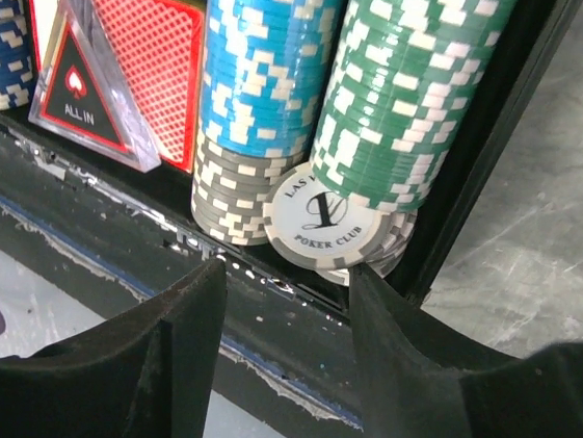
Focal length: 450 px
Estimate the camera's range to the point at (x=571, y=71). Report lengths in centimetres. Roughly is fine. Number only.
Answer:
13
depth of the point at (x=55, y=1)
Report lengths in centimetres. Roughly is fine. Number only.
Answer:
18
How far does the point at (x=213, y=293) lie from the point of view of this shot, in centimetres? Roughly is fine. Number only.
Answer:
13
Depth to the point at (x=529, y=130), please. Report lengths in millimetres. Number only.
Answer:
142
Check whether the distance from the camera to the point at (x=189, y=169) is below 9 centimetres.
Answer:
no
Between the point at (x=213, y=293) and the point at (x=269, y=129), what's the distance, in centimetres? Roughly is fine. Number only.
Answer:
5
